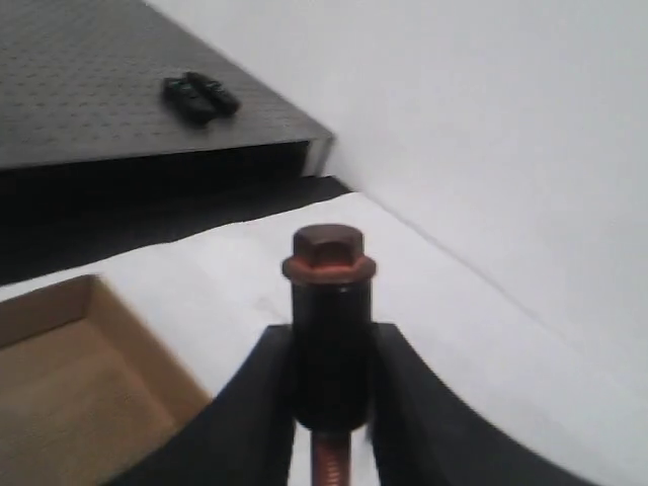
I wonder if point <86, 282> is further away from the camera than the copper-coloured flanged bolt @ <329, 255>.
Yes
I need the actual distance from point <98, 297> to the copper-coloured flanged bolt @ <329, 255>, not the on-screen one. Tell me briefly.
Around 32.7 centimetres, point to point.
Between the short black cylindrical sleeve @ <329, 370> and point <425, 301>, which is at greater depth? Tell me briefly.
Point <425, 301> lies farther out.
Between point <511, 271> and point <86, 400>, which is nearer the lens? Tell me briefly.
It looks like point <86, 400> is nearer.
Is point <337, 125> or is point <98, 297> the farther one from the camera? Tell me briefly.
Probably point <337, 125>.
